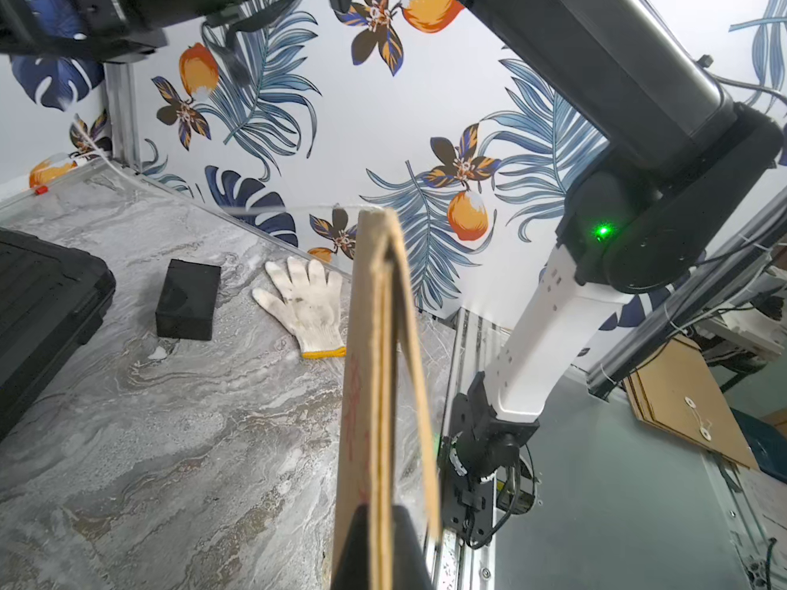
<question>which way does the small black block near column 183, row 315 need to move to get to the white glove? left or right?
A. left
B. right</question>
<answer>B.</answer>
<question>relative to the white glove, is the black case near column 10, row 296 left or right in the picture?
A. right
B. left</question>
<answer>B.</answer>
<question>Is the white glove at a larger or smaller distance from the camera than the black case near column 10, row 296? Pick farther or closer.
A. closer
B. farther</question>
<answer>B.</answer>
